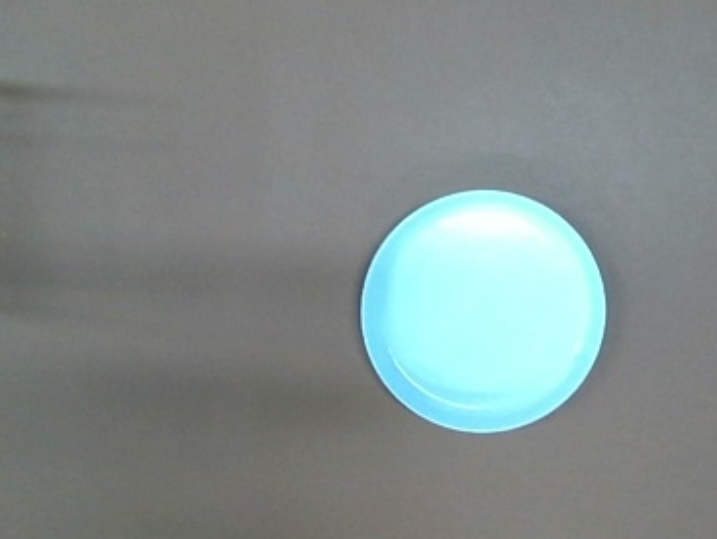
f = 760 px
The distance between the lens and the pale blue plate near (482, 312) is 23 inches.
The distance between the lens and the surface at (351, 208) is 23 inches.
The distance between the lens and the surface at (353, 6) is 23 inches.
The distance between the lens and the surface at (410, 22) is 23 inches.
